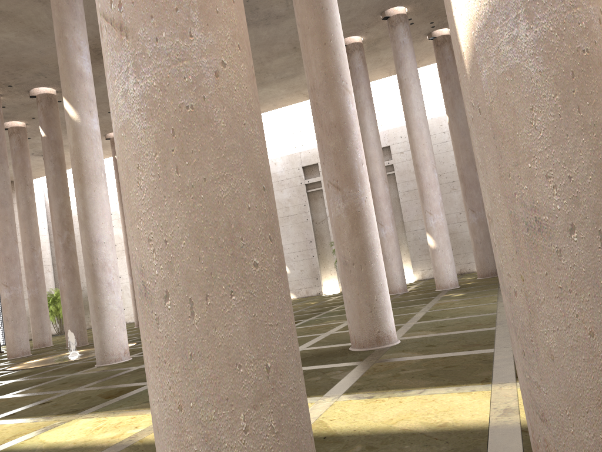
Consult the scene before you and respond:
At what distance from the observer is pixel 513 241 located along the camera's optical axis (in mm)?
2754

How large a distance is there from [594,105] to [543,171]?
0.40 meters

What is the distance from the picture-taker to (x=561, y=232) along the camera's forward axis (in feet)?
8.43

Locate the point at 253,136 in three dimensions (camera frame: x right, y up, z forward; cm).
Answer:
(-24, 46, 266)

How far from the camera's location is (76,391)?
30.6 feet

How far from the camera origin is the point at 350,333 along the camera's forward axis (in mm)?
8929

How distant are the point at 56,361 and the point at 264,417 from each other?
15711mm

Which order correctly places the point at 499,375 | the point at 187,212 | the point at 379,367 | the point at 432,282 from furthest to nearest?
the point at 432,282 → the point at 379,367 → the point at 499,375 → the point at 187,212

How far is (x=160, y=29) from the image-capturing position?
8.20 feet

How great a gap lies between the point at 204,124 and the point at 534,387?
2.16 metres

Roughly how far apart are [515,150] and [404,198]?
2536 centimetres

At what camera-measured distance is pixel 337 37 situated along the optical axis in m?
9.18

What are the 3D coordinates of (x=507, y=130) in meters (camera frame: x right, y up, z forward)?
(1.08, 0.50, 2.72)

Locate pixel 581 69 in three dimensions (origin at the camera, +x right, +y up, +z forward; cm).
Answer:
(139, 77, 259)

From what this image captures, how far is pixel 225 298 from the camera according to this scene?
2401 millimetres

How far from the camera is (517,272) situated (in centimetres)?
276

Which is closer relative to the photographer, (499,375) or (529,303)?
(529,303)

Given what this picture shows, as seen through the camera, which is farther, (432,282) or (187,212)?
(432,282)

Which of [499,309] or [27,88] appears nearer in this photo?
[499,309]

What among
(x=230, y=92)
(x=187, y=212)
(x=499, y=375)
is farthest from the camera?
(x=499, y=375)

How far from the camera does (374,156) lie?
68.3 ft

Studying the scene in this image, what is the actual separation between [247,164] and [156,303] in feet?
2.62

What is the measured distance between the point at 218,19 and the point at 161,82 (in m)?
0.45
